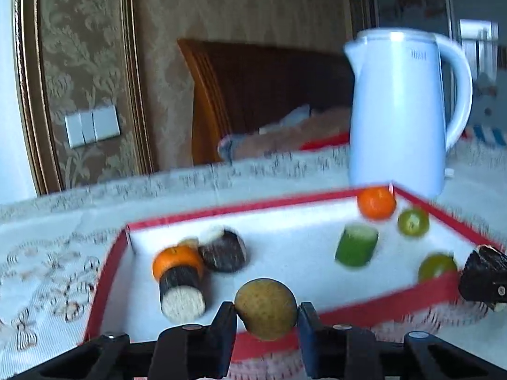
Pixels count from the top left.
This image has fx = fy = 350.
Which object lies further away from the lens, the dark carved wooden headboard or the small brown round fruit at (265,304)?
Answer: dark carved wooden headboard
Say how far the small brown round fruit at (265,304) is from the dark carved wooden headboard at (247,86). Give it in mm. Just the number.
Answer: 1385
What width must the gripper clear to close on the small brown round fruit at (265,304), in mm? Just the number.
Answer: 24
